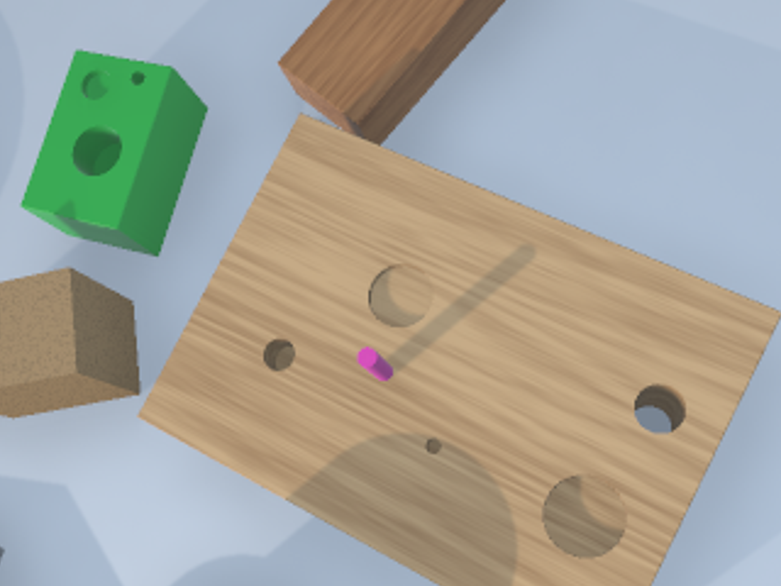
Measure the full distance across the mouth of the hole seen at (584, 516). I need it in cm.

3 centimeters

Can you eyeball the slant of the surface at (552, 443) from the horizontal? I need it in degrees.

0 degrees

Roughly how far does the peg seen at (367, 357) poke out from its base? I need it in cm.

3 centimeters

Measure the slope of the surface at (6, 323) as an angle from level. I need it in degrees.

0 degrees

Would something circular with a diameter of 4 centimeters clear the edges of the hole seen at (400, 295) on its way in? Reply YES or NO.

NO

